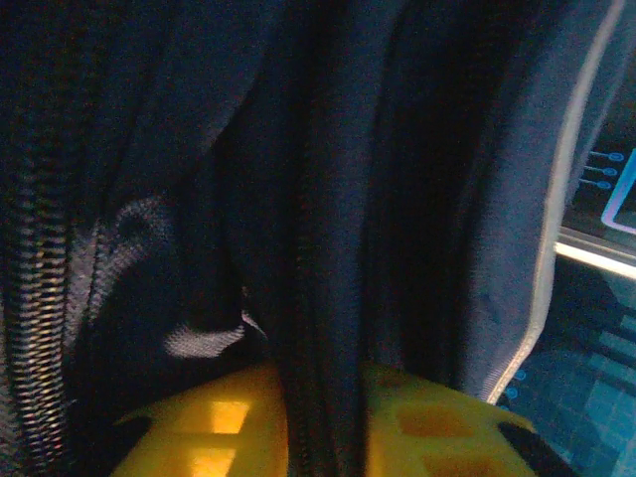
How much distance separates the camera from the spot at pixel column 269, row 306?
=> 81 millimeters
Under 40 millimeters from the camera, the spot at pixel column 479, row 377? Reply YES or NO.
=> NO
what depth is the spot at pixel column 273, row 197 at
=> 76 millimeters
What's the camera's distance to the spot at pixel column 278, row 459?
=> 65 millimeters
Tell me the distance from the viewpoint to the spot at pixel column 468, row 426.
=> 62 millimeters
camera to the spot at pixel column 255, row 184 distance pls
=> 77 millimeters
